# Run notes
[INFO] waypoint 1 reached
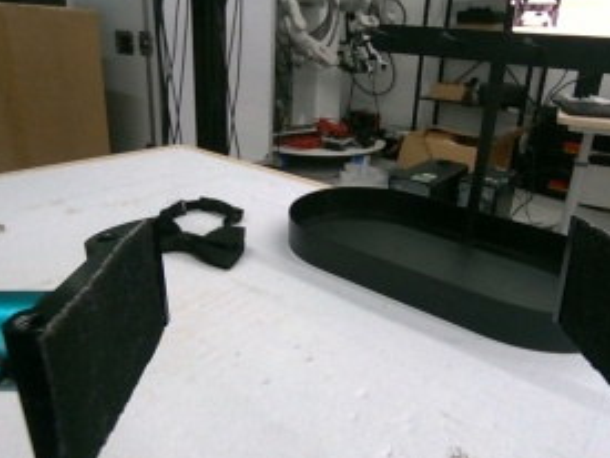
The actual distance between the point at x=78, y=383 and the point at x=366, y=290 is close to 0.325 m.
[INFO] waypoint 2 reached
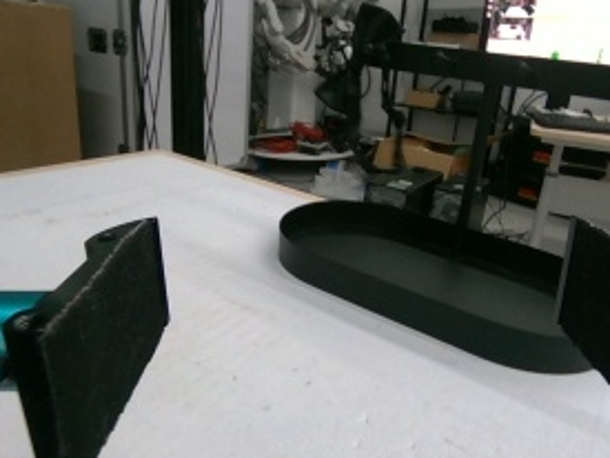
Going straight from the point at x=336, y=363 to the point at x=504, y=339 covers 0.113 m.
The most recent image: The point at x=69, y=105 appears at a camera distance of 1.983 m.
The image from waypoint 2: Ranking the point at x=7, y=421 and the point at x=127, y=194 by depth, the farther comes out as the point at x=127, y=194.
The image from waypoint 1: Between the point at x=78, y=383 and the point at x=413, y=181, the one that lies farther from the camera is the point at x=413, y=181.
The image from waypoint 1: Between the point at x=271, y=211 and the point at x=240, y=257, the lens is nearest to the point at x=240, y=257.
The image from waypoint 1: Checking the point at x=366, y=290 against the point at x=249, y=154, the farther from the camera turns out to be the point at x=249, y=154.
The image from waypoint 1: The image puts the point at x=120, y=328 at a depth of 0.080 m.
